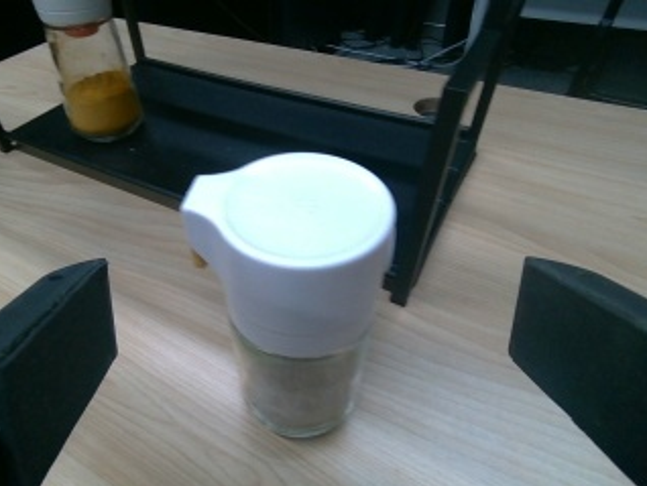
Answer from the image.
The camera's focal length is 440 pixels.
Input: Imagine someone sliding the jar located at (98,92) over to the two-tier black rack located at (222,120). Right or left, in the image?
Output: right
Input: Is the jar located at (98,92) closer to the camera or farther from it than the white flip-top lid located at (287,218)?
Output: farther
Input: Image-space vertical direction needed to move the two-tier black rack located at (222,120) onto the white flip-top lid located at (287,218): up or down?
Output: down
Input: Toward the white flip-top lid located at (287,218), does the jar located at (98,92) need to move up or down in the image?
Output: down
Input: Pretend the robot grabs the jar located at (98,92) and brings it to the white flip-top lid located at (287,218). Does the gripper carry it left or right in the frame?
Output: right
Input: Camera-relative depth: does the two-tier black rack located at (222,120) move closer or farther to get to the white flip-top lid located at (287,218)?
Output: closer
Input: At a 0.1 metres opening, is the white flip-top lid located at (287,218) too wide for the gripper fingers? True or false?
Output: false
